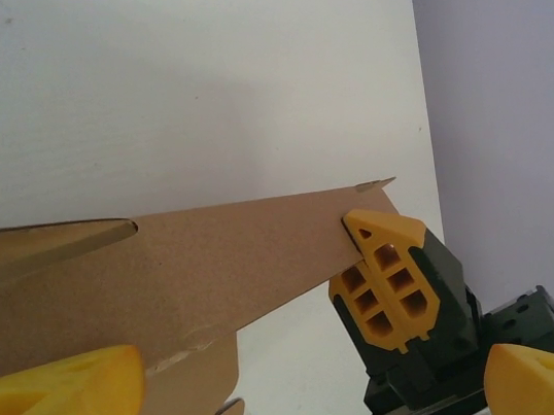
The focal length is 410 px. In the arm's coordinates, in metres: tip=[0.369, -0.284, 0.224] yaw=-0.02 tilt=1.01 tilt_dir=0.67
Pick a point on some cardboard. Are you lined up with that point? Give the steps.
Cardboard: pixel (167, 284)
Going straight down, the gripper lands at: (36, 301)
Error right in the image ≈ -0.019 m (measured parallel to the ground, though from here the point appears right of the landing spot)
Error up in the image ≈ 0.018 m
Image right, in the arm's axes = (cos(yaw), sin(yaw)) = (cos(-0.02), sin(-0.02)) = (1.000, -0.020)
Image up, in the arm's axes = (-sin(yaw), cos(yaw)) = (0.020, 1.000)
Move = error right * image right + error up * image up = -0.019 * (1.000, -0.020) + 0.018 * (0.020, 1.000) = (-0.019, 0.018) m
Goal = tip + move = (0.369, -0.284) + (-0.019, 0.018) = (0.350, -0.266) m
Distance to move = sqrt((-0.019)^2 + 0.018^2) = 0.026 m
Lined up (within 0.02 m)? 0.026 >= 0.02, so no
